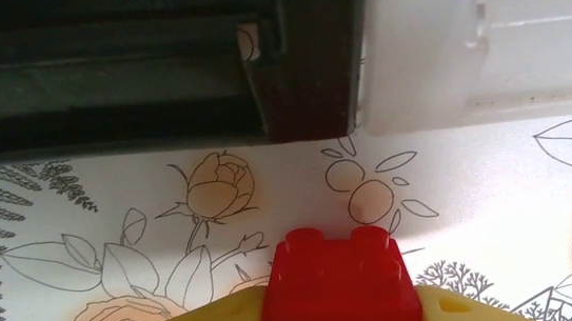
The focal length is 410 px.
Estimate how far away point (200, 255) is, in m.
0.109
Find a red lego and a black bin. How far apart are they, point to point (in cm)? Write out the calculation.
Red lego: at (341, 308), depth ≈ 8.0 cm
Black bin: at (153, 39), depth ≈ 5.2 cm
Offset in the image plane ≈ 5.1 cm
Depth offset = 8.0 - 5.2 = 2.8 cm
Distance = √(offset in the image plane² + depth offset²) = √(5.1² + 2.8²) = 5.8 cm
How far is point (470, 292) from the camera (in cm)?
11.6
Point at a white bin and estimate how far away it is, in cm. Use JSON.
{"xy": [436, 8], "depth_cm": 4.6}
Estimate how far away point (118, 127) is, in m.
0.066
